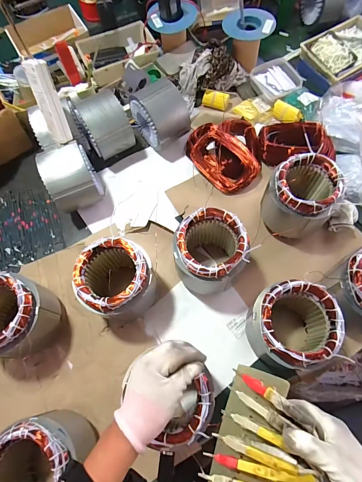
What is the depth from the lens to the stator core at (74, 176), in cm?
74.3
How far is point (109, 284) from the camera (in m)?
0.54
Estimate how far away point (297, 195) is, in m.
0.59
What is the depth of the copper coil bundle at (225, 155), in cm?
79.1
